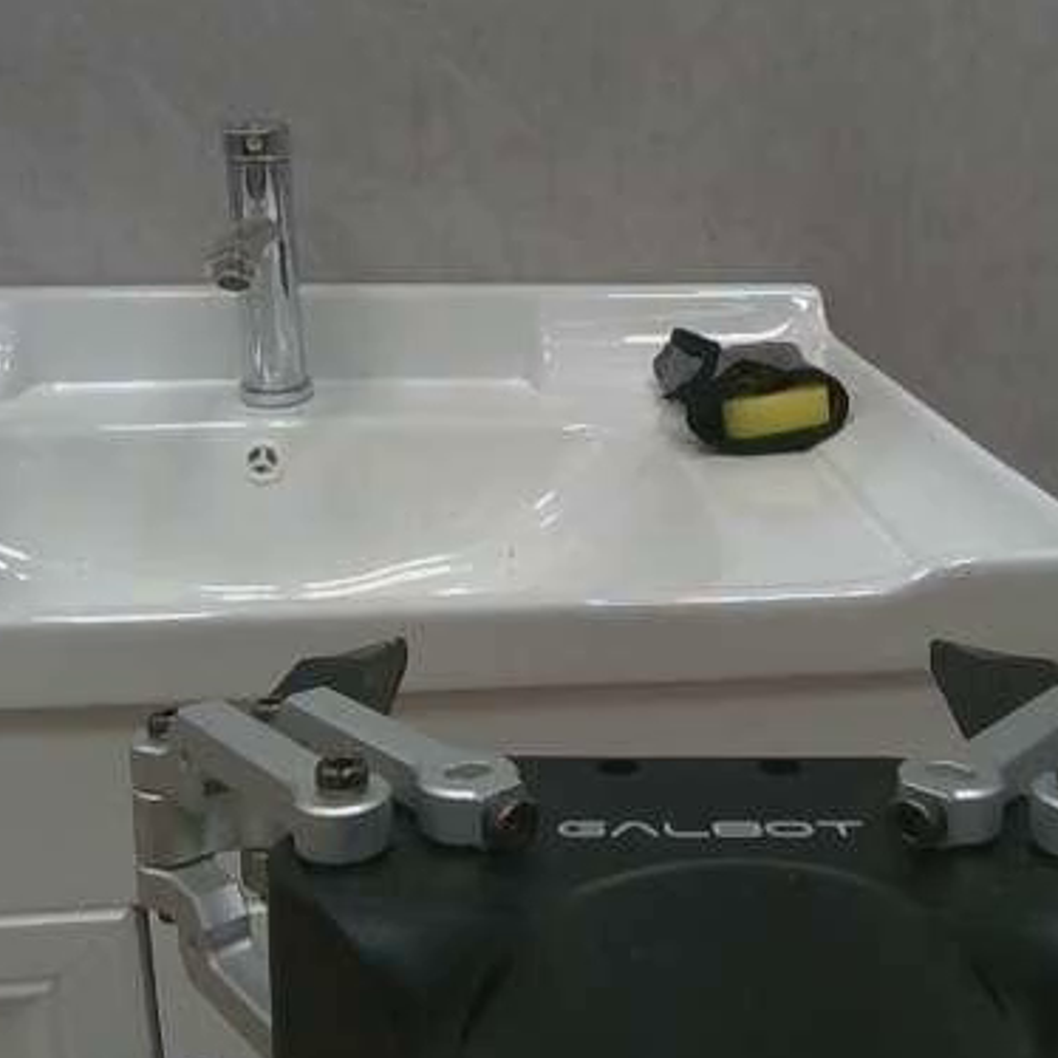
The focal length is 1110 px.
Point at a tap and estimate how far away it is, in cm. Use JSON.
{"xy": [250, 258], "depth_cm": 65.2}
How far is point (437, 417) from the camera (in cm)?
74.9
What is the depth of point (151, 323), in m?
0.79
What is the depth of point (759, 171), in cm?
84.4
